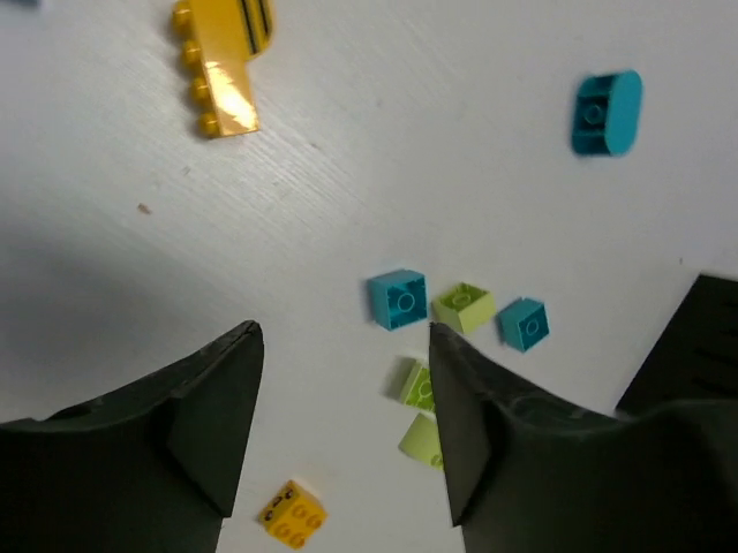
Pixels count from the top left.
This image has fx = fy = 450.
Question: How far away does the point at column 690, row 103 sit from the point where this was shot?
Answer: 43.2 cm

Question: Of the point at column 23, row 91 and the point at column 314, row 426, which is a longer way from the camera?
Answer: the point at column 314, row 426

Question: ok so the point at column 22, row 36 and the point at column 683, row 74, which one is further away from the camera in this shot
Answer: the point at column 683, row 74

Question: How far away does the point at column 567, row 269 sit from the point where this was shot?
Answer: 40.4 cm

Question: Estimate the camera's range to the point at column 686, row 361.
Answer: 47.3 cm

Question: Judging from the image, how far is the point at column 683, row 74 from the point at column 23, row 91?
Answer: 51.3 cm

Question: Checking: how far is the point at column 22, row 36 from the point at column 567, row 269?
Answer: 40.5 cm

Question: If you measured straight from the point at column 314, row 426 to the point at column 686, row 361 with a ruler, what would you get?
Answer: 40.9 cm

